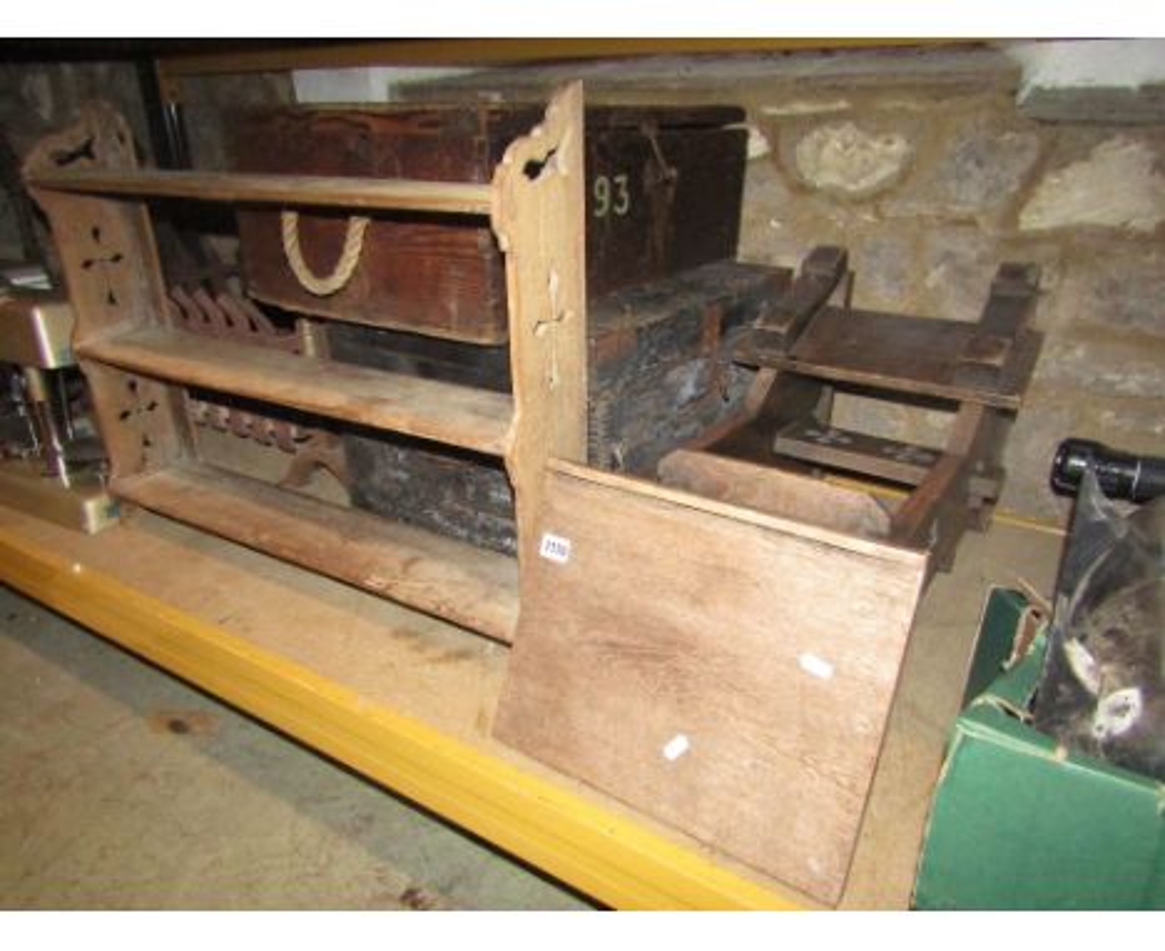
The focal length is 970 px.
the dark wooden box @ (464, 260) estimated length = 0.82 meters
